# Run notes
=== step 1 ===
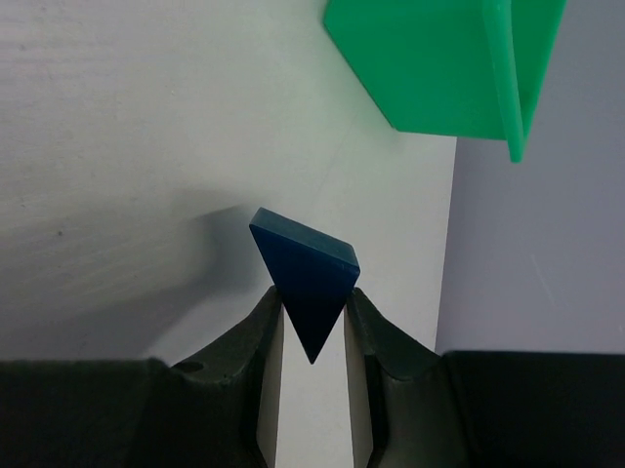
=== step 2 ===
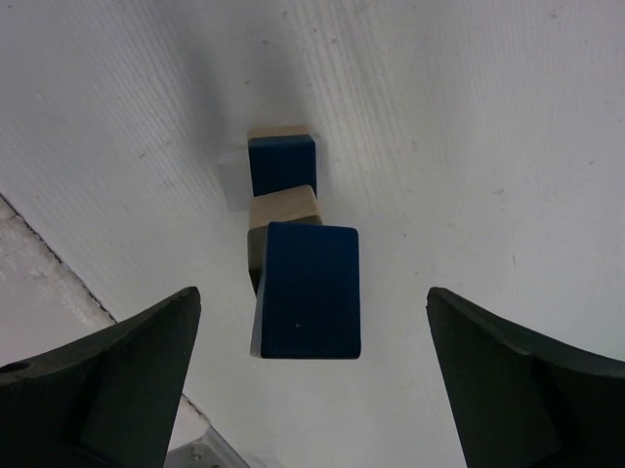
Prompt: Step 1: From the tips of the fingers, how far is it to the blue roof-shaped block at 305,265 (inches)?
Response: 1.0 inches

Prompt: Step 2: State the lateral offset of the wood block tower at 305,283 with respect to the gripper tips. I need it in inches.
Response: 0.1 inches to the left

